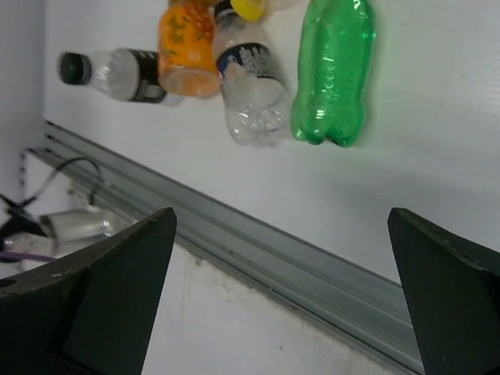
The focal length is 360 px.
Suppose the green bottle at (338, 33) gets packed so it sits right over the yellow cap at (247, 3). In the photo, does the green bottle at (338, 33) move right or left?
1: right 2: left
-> 2
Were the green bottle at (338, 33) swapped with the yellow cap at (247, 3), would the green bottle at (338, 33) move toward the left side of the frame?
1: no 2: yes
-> 2
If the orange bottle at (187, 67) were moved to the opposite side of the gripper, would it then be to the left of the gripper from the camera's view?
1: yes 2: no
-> 2
